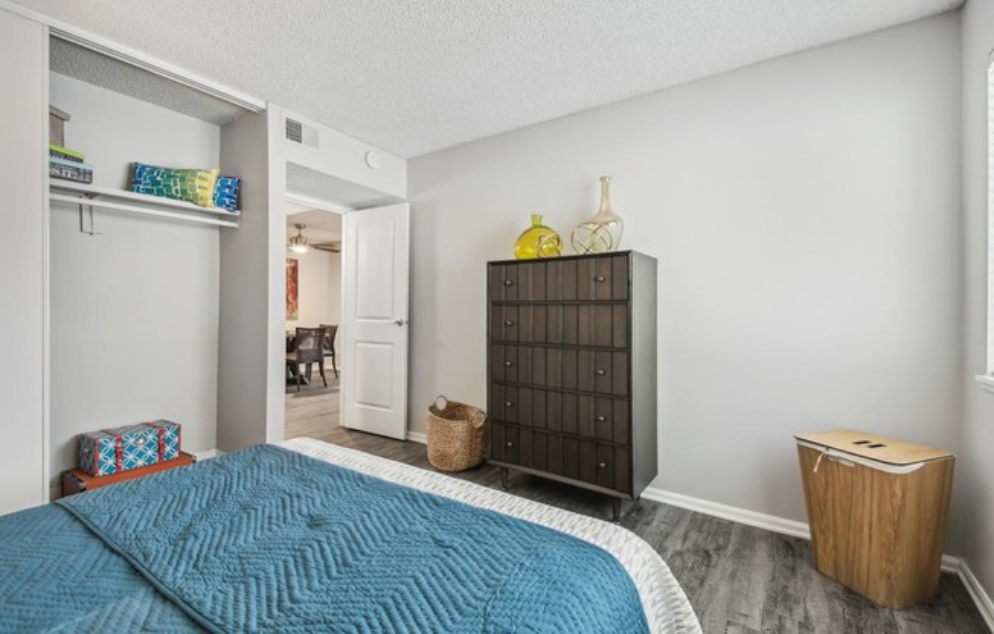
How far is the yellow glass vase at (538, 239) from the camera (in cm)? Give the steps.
Opposite edges: (514, 244), (563, 244)
Physical size: about 30.6 cm
Size in pixels = 563 - 514 = 49 px
Focal length: about 450 px
Depth = focal length * physical size / size in pixels = 450 * 30.6 / 49 = 281.0 cm
